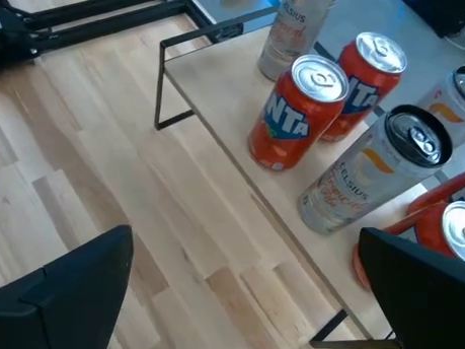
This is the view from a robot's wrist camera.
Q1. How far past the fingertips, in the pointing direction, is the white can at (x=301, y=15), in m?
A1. About 0.298 m along the axis.

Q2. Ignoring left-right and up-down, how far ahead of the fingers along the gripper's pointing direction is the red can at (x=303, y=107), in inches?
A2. 7.7 in in the pointing direction.

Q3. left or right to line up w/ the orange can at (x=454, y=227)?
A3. Easy: right.

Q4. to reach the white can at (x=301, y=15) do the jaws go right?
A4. yes

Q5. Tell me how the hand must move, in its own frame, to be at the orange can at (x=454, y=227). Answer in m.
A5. Go 0.167 m to the right, 0.065 m down and 0.126 m forward.

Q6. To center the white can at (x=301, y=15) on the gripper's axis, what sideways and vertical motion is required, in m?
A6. In the end effector's frame, pointing the fingers straight at the white can at (x=301, y=15) calls for a shift of 0.073 m to the right and 0.101 m up.

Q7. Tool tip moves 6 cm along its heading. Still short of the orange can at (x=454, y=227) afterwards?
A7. yes

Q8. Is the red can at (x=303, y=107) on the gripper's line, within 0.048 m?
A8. no

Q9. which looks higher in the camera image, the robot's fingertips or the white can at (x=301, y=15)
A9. In the camera image, the white can at (x=301, y=15) appears higher than the robot's fingertips.

